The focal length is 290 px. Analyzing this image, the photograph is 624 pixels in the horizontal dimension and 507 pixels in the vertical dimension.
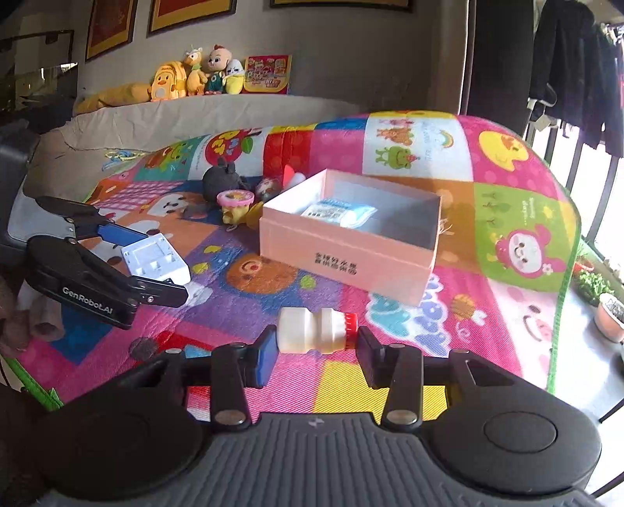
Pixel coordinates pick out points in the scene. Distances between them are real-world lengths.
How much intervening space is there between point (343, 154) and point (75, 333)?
49.4 cm

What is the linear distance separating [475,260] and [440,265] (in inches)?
3.18

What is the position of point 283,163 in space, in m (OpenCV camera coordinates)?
(-0.063, -0.195, 0.545)

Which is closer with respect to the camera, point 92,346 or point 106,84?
point 92,346

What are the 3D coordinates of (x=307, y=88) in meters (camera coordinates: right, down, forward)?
(-0.035, -0.827, 1.208)

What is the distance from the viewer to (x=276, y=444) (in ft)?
0.16

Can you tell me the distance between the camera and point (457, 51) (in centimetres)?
59.2

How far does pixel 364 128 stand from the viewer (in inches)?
20.40

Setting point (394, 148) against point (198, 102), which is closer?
point (394, 148)

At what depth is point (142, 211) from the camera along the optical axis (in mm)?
455

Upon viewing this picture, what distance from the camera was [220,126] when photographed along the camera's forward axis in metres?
1.20

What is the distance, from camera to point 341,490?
37mm

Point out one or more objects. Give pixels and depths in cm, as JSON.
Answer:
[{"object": "red cap", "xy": [351, 331], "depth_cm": 12.9}, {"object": "blue-white packet", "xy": [339, 211], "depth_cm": 38.1}, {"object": "colourful play mat", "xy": [519, 218], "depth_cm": 41.1}, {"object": "open pink box", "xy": [343, 254], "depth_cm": 30.5}]

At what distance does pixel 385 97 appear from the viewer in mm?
1131

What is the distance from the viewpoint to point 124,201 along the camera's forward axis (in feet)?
1.64

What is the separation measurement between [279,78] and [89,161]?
1121 millimetres

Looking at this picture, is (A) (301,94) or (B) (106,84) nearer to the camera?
(A) (301,94)

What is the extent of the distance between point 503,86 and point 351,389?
1.08m
